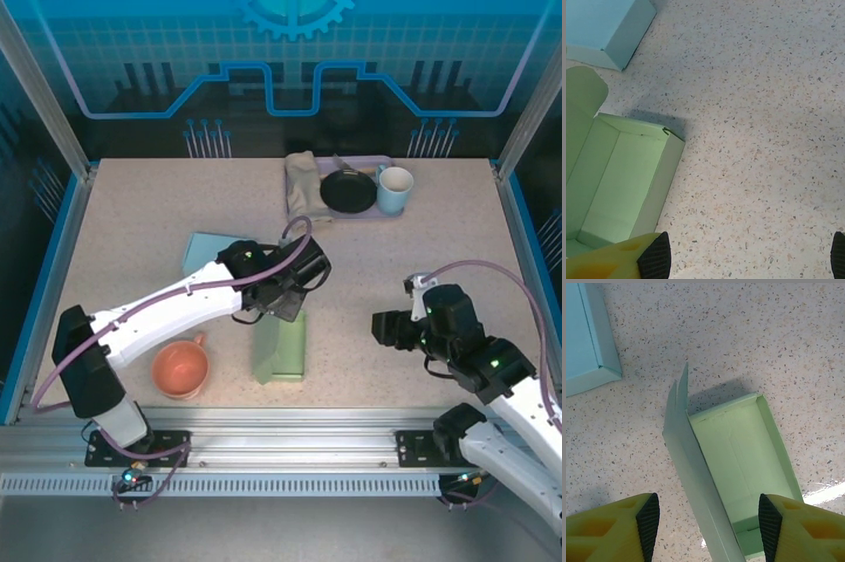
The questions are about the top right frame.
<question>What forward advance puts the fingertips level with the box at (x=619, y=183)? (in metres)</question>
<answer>0.198 m</answer>
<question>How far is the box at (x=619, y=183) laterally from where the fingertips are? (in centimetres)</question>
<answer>15.1 cm left</answer>
